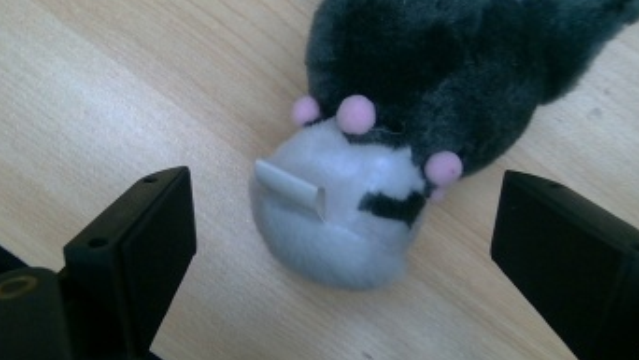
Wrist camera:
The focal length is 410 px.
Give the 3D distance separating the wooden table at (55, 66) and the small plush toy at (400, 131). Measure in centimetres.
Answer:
roughly 13.6 cm
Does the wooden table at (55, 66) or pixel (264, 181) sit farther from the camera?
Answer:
the wooden table at (55, 66)
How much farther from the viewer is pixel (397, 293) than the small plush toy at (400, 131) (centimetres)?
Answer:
roughly 5.4 cm
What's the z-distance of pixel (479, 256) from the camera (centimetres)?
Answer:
roughly 15.9 cm
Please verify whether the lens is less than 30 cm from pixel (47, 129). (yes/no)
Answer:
yes
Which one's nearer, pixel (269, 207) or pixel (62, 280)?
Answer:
pixel (62, 280)
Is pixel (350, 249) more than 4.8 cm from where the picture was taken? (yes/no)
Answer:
yes
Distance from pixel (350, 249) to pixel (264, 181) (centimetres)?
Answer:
roughly 2.9 cm
